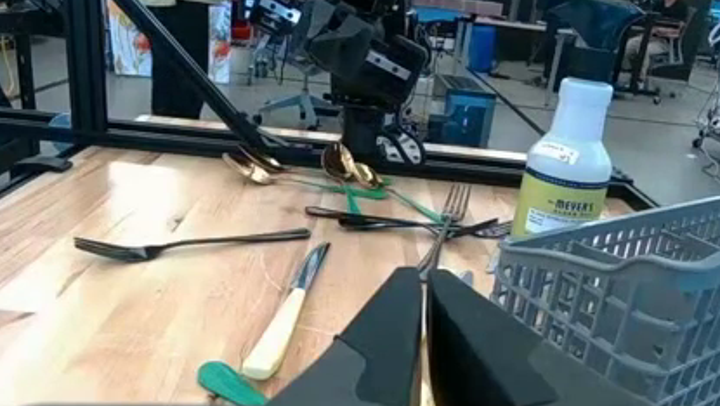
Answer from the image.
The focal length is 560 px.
Prompt: Out of the point at (x=63, y=346) and the point at (x=89, y=224), which is closer in?
Response: point at (x=63, y=346)

Prompt: Distance from the point at (x=391, y=160) to the point at (x=531, y=351) (inches)?
Response: 27.1

Prompt: I wonder if the point at (x=379, y=299) is further away from the camera than the point at (x=91, y=2). Write 1 for yes and 0 for no.
Response: 0

Prompt: quick q: the point at (x=531, y=351) under 1.4 in from the cam? Write 1 for yes and 0 for no.
Response: 0

Prompt: Check: the point at (x=98, y=401) nearer than 6 in to camera? Write 1 for yes and 0 for no.
Response: 0

Prompt: What is the true 3D distance from the point at (x=98, y=401) to the point at (x=91, y=2) (inches)?
Response: 21.2

